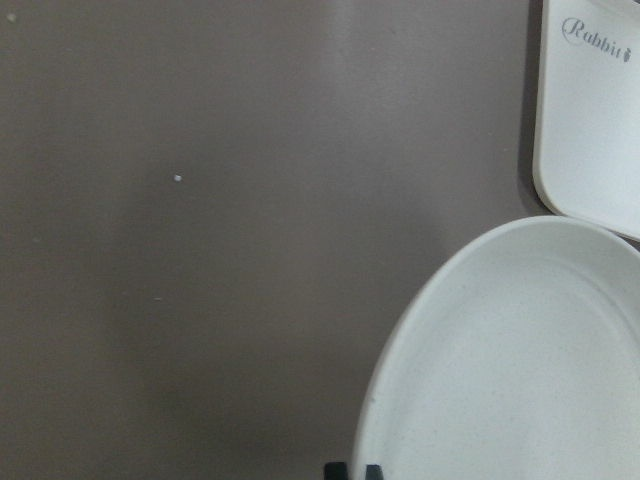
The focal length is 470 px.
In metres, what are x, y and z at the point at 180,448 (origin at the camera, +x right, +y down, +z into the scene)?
(-0.071, 0.105, 0.237)

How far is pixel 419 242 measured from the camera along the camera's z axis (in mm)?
309

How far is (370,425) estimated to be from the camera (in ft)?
0.495

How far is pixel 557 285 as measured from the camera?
0.671 ft

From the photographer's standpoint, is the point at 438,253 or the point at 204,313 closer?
the point at 204,313

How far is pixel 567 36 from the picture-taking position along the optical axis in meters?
0.381

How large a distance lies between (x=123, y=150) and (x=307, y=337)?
14.4 centimetres

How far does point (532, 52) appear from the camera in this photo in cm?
37.9

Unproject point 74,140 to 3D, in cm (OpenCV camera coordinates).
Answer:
(-12.6, -5.2, 23.7)

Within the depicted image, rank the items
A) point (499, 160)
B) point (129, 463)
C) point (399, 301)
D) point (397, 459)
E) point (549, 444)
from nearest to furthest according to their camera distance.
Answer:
point (397, 459)
point (549, 444)
point (129, 463)
point (399, 301)
point (499, 160)

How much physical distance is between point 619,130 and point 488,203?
0.518ft

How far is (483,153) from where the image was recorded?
341 mm

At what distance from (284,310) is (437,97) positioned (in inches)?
7.40

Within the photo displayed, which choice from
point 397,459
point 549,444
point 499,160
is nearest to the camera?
point 397,459

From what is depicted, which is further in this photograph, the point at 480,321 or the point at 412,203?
the point at 412,203

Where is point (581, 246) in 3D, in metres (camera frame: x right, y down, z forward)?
(0.112, 0.002, 0.199)

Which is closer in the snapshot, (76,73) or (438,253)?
(76,73)

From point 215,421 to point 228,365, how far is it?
2.9 centimetres

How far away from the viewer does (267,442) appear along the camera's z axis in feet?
0.834

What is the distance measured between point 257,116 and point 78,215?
4.45 inches

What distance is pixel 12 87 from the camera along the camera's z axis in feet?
0.753

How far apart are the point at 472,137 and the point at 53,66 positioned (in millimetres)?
268

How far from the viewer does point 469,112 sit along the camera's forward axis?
1.122ft
